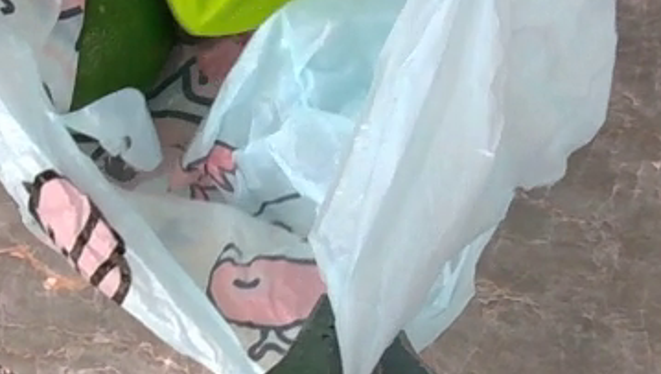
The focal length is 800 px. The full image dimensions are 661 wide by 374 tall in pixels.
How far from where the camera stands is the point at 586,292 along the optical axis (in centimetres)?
29.9

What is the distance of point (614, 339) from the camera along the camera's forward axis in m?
0.291

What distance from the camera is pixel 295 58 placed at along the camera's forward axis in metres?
0.271

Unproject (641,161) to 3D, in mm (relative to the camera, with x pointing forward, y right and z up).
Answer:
(308, 122, 10)

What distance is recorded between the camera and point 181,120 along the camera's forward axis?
0.356 m

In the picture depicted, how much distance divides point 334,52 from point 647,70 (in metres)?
0.136

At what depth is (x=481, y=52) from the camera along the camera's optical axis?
0.134 m

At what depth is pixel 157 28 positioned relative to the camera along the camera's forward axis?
338mm

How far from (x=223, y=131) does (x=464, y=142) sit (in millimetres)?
168

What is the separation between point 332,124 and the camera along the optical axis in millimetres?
261

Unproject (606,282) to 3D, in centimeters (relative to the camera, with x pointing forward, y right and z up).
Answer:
(29.8, 10.5, -3.7)

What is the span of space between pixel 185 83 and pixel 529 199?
16.0 centimetres

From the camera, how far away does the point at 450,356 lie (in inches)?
12.08

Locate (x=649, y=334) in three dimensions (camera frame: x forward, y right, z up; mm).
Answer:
(288, 118, -55)

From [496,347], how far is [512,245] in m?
0.040

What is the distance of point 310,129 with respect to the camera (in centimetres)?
26.6
